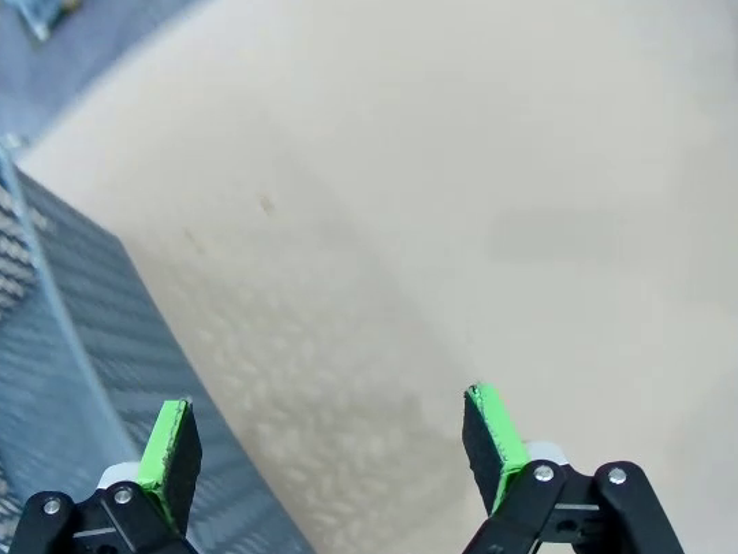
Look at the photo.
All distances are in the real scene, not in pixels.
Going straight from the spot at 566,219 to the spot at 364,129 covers 0.146 m.
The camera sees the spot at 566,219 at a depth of 0.299 m.
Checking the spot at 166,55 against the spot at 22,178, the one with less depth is the spot at 22,178.
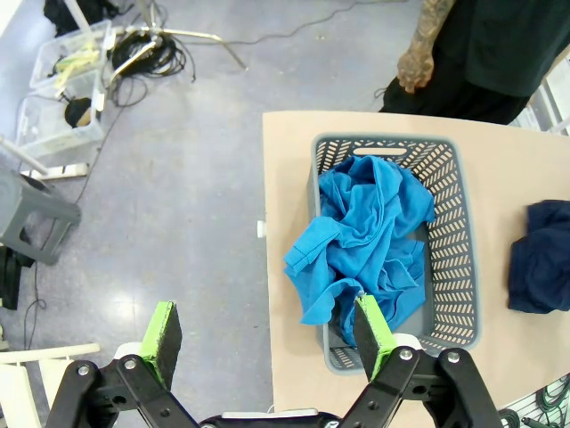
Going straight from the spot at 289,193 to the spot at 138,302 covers 1.074 m.
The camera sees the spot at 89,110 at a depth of 1.373 m.
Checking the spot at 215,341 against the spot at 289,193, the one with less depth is the spot at 289,193.
